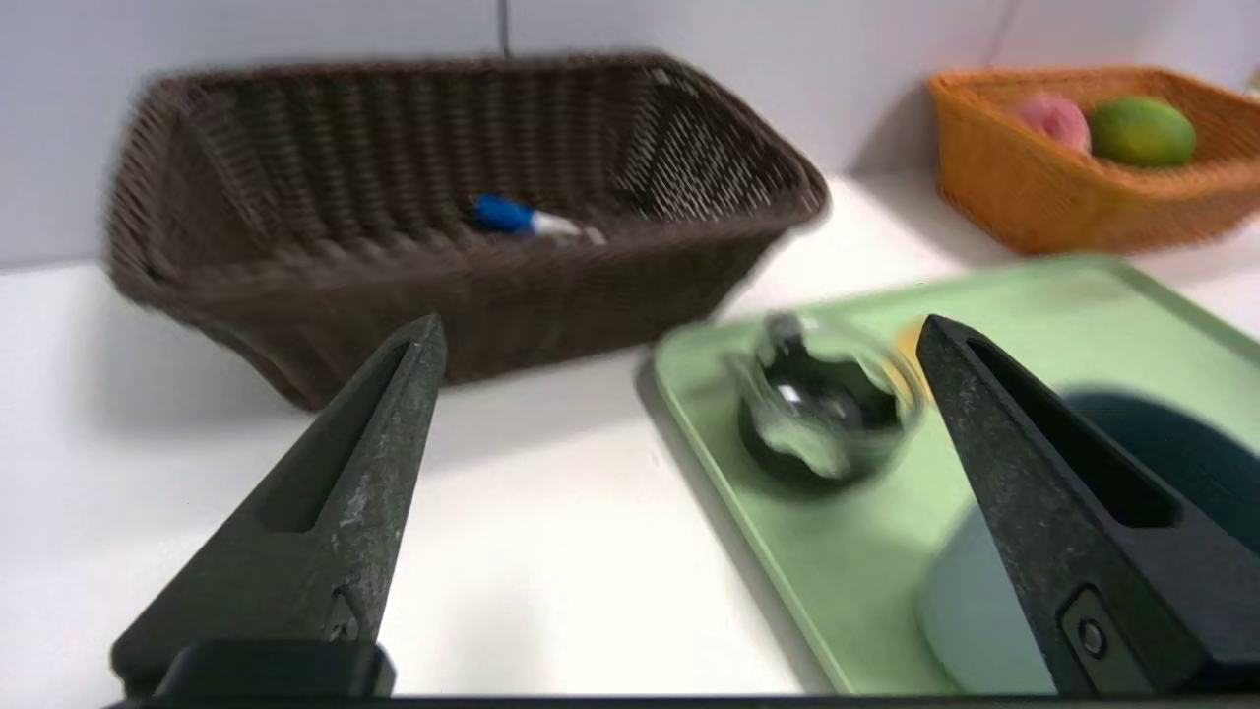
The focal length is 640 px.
At full length, the brown basket seen at 303,170 measures close to 0.281 meters.
In this image, the depth of the brown basket seen at 303,170 is roughly 0.360 meters.
The range from the camera to the tray seen at 1083,316 is 0.411 meters.
